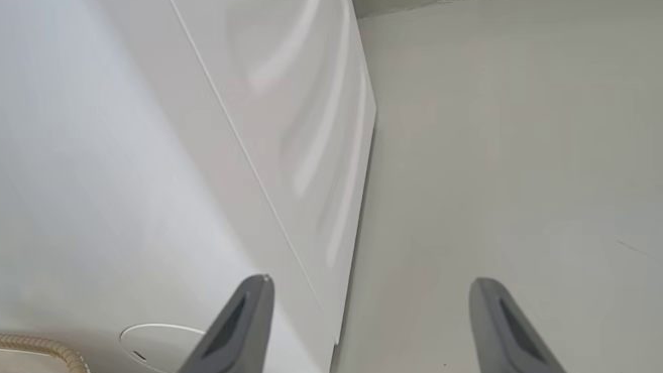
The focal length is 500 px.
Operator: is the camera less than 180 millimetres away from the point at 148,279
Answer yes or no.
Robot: no
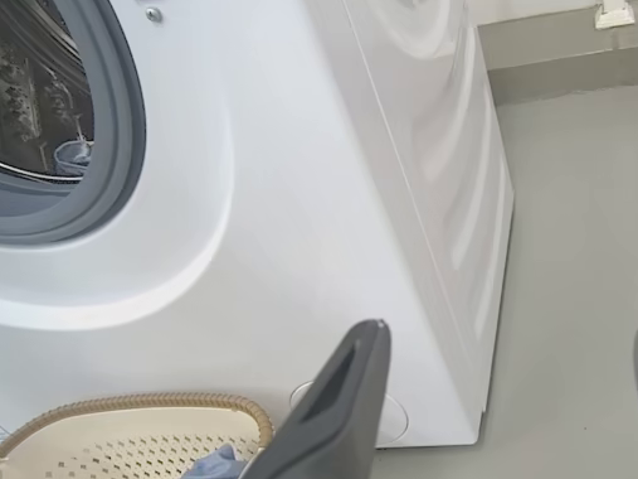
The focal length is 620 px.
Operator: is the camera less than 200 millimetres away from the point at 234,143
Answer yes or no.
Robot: no
